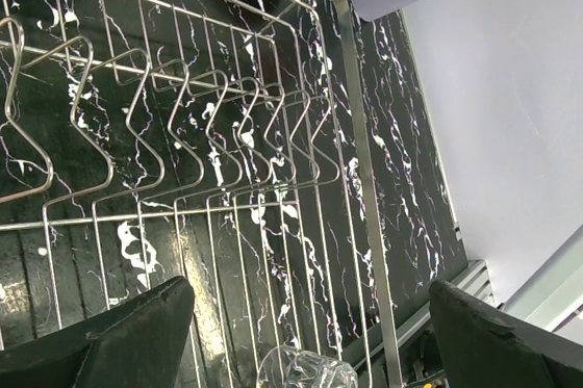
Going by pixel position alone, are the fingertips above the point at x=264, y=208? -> No.
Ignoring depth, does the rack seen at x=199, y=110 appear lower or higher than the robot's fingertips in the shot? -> In the shot, the rack seen at x=199, y=110 appears higher than the robot's fingertips.
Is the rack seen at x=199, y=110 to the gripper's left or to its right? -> left
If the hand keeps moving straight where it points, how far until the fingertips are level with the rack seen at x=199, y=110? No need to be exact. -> Around 10 in to go.
